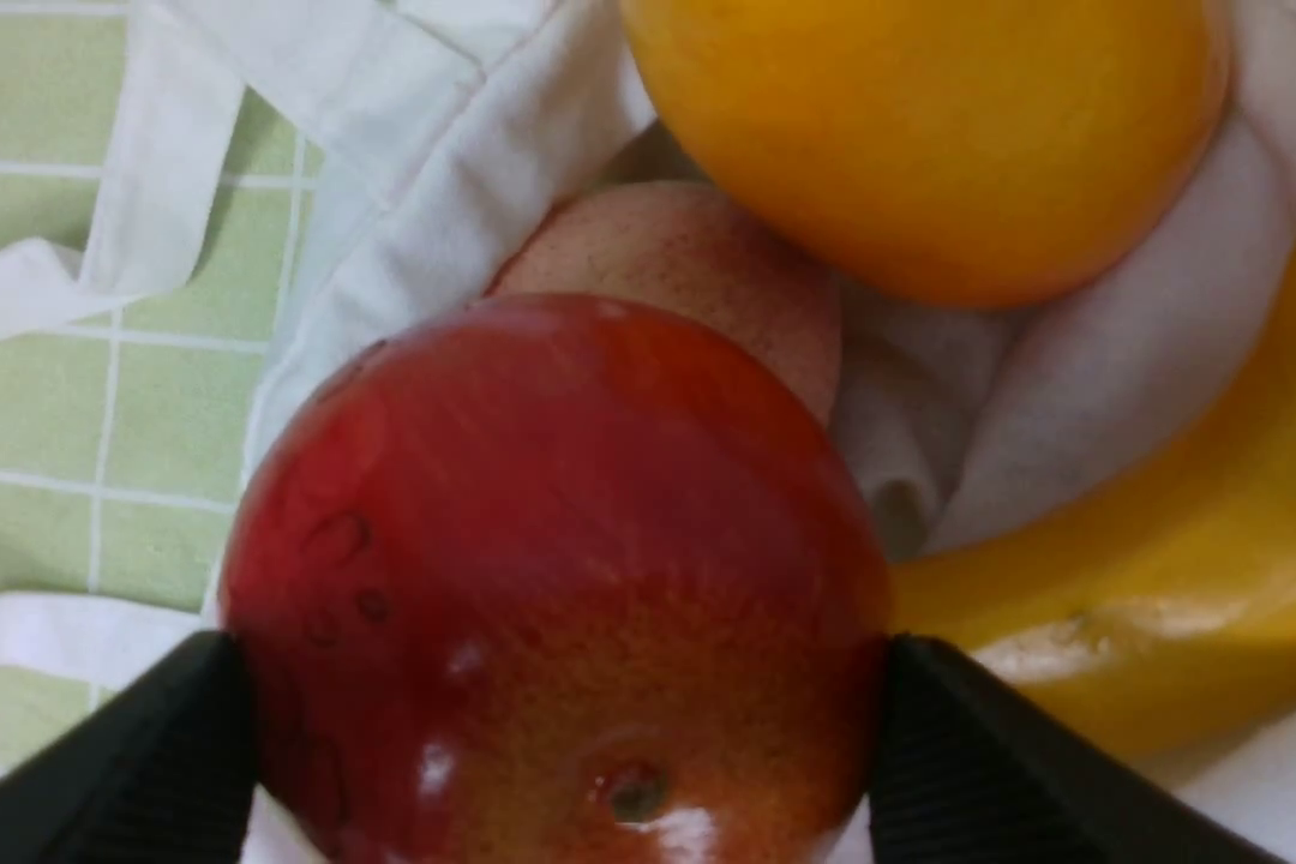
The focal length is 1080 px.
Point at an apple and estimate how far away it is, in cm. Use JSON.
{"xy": [549, 480], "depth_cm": 9.8}
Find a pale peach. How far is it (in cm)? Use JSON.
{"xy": [693, 258], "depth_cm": 16.7}
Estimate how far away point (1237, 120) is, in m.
0.162
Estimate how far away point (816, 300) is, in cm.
17.6
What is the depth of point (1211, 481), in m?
0.148
